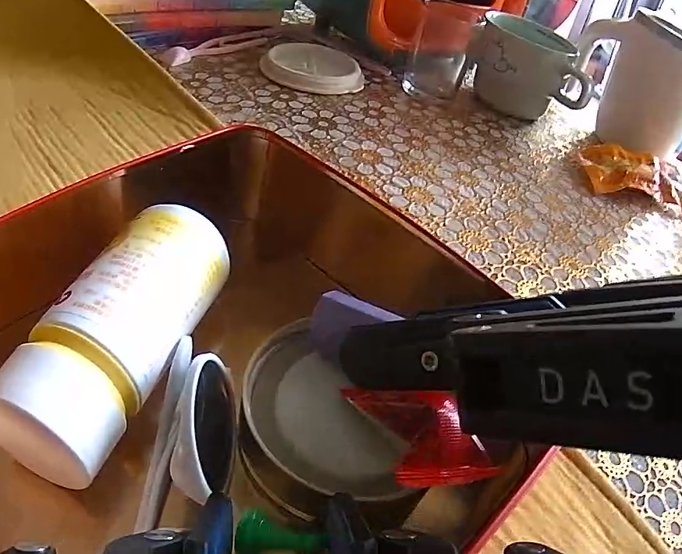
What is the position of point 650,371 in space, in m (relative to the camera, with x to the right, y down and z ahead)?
(0.044, 0.012, 0.074)

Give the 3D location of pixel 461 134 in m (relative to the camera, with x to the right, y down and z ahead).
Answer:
(0.093, -0.110, 0.435)

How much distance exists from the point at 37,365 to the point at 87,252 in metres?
0.080

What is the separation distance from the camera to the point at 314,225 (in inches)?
10.18

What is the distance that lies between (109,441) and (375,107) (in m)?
0.343

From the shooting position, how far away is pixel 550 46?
48.3 centimetres

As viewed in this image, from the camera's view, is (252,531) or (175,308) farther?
(175,308)

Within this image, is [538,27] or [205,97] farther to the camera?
[538,27]

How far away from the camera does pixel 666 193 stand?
1.448ft

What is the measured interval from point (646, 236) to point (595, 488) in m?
0.243

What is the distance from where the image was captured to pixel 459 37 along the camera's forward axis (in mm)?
460

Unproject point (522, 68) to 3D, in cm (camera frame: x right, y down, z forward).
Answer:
(15.2, -17.6, 45.0)

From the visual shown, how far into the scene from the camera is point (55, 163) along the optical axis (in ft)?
1.019

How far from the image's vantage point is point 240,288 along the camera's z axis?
10.27 inches

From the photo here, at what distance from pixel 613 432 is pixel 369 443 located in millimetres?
111

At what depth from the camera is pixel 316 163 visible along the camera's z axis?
24.4cm

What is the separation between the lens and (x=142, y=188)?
226mm

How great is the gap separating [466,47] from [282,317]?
13.13 inches

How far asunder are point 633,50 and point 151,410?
474 millimetres

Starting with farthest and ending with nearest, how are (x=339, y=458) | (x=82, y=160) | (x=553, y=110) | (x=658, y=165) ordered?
(x=553, y=110)
(x=658, y=165)
(x=82, y=160)
(x=339, y=458)

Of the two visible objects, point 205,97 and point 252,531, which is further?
point 205,97

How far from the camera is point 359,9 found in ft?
1.504

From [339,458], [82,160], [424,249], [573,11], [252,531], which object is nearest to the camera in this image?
[252,531]
